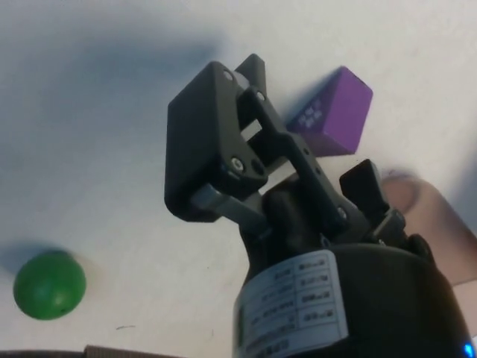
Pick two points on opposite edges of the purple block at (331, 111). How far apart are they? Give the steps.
Actual size ≈ 3.6 cm
Edges: (315, 96), (360, 138)
Size in pixels = √((360 - 315)² + (138 - 96)²) = 62 px
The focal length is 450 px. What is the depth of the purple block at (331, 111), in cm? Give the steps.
Depth = focal length × actual size / size in pixels = 450 × 3.6 / 62 = 26.1 cm
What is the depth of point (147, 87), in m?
0.248
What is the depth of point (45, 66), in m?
0.233
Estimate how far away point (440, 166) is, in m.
0.321
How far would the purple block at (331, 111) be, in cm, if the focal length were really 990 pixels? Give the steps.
Depth = focal length × actual size / size in pixels = 990 × 3.6 / 62 = 57.5 cm
